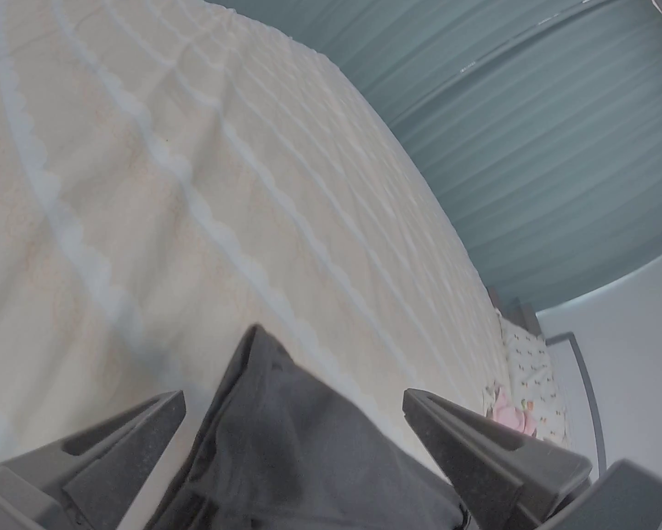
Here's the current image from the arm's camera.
Estimate depth: the point at (474, 344). No need to be exact. -> Roughly 568 mm
Estimate depth: the point at (370, 273). No need to be exact. -> Roughly 267 mm
Estimate depth: the point at (189, 202). No need to be exact. -> Roughly 129 mm
Estimate depth: the point at (427, 132). No need to be exact. -> Roughly 1247 mm
Estimate depth: the point at (238, 323). No need to be exact. -> Roughly 125 mm
Estimate depth: the point at (199, 238). No need to be exact. -> Roughly 126 mm
